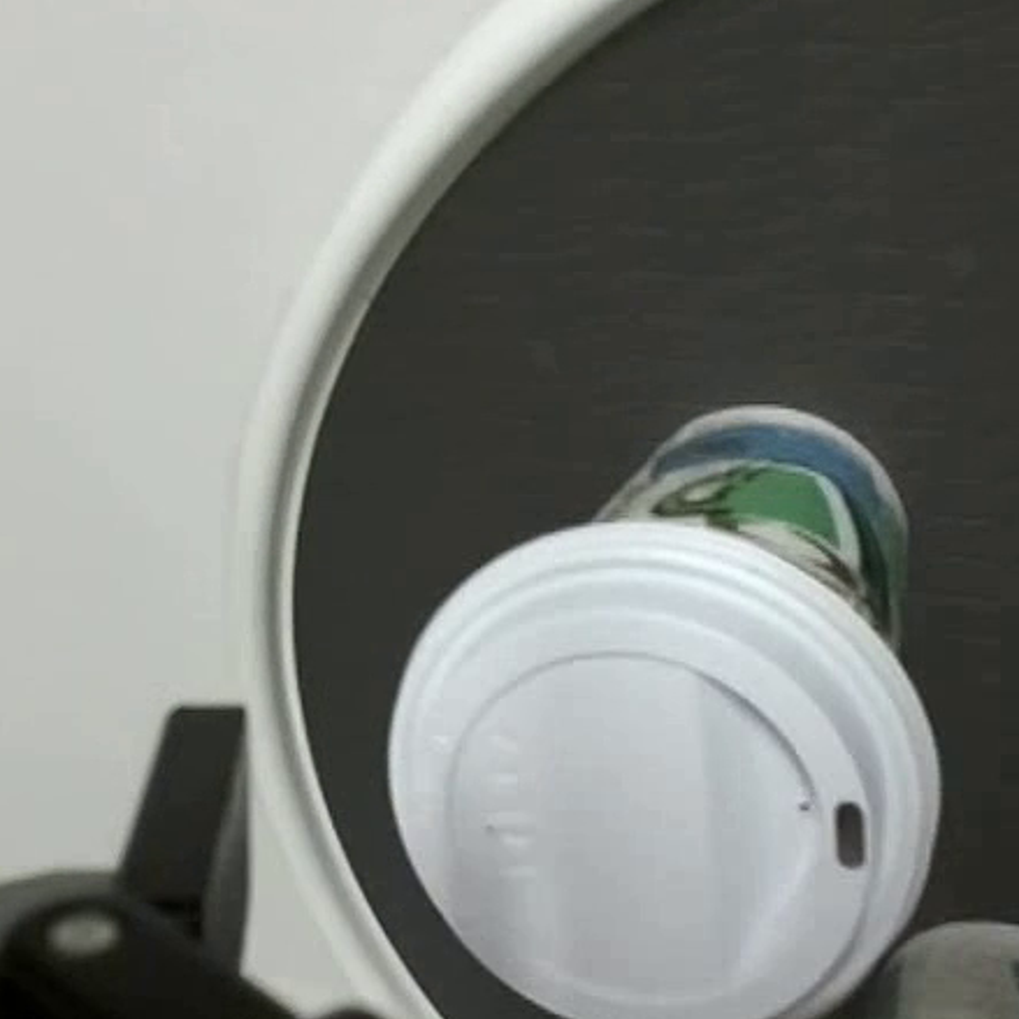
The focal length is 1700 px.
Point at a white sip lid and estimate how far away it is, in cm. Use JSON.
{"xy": [662, 741], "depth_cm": 26.6}
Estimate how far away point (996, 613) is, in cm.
36.9
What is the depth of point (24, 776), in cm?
56.1
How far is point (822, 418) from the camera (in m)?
0.360
